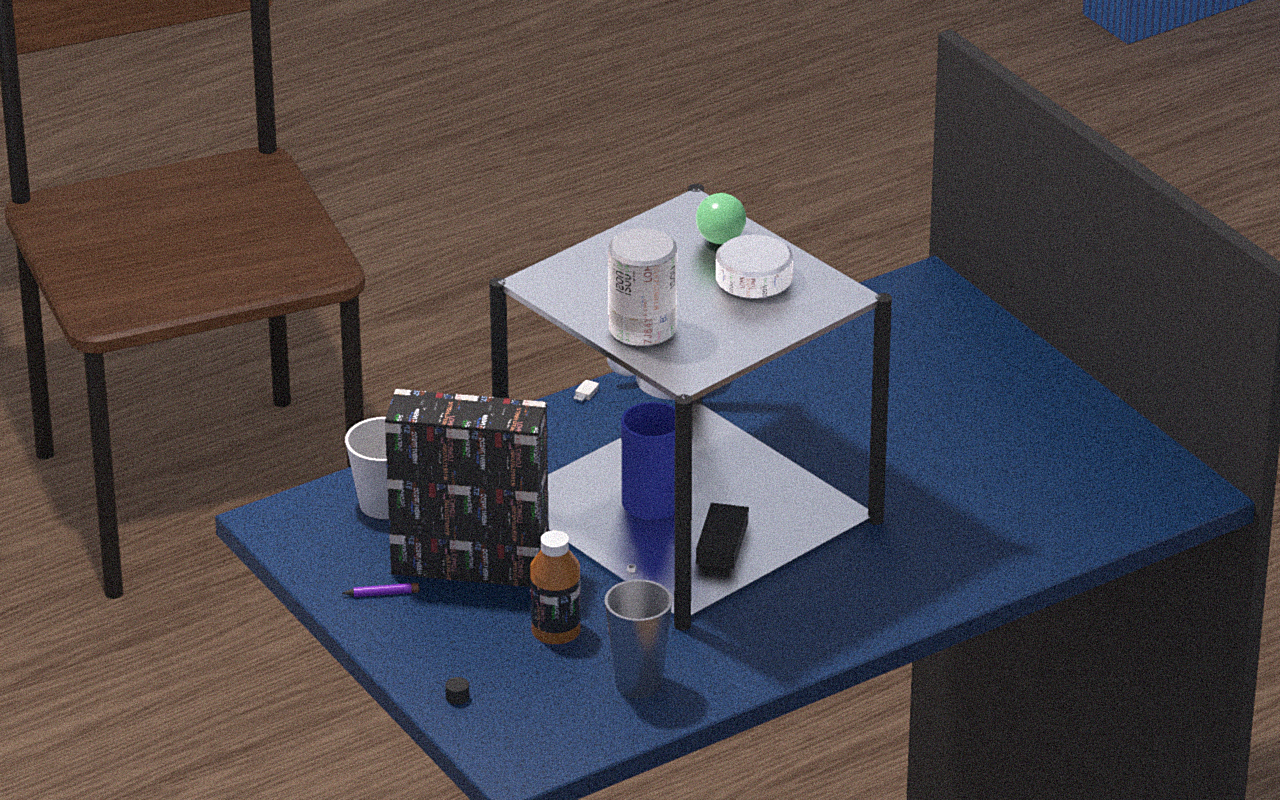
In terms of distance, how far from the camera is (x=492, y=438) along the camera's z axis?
191.54 inches

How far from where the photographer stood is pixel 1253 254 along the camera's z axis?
16.281 feet

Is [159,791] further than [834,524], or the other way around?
[159,791]

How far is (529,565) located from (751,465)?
1.105 ft

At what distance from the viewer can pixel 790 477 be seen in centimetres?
513.2

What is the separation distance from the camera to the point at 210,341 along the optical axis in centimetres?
707.9

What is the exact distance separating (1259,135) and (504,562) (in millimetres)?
2966

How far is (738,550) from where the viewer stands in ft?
16.416

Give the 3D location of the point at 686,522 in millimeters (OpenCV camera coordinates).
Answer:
(50, 133, 4825)

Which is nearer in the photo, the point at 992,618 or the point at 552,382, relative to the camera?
the point at 992,618

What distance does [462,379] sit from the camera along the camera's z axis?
22.932 ft

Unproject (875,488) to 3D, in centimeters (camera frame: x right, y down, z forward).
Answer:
(26.6, 10.0, 504.1)

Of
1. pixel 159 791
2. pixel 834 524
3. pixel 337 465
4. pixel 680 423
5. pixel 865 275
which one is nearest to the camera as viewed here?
pixel 680 423

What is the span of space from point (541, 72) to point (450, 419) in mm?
2960

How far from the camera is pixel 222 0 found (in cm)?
650.9

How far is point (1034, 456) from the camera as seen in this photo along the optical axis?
518.0 cm

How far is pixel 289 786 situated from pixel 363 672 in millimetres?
1345
